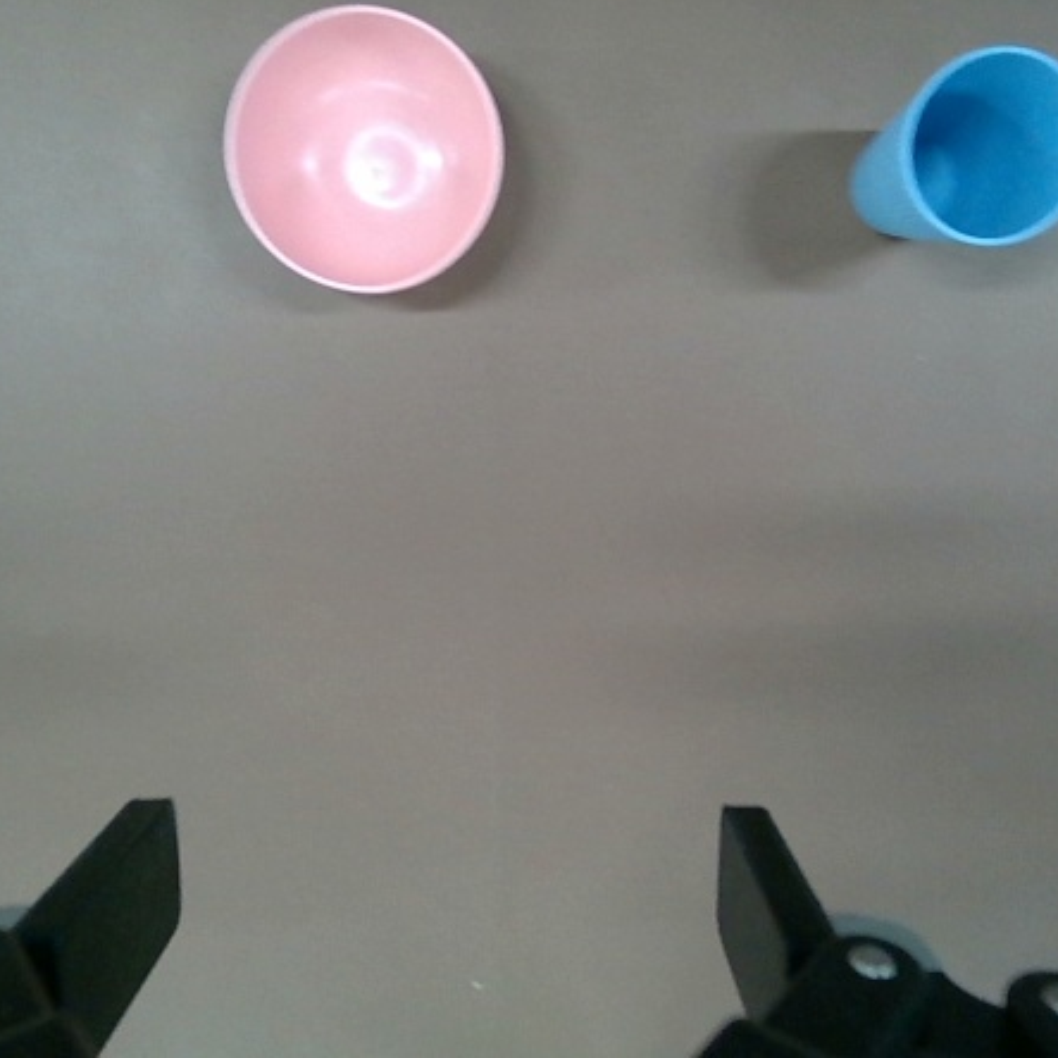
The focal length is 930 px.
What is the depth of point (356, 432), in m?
0.518
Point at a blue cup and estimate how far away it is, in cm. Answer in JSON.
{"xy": [985, 158], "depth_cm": 45.9}
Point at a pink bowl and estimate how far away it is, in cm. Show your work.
Pixel: (361, 117)
Opposite edges: (262, 47), (464, 249)
Size in pixels = √((464 - 262)² + (249 - 47)²) = 286 px
Physical size ≈ 13.3 cm
Depth = focal length × physical size / size in pixels = 930 × 13.3 / 286 = 43.2 cm
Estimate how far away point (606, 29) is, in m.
0.480
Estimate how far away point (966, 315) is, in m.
0.502
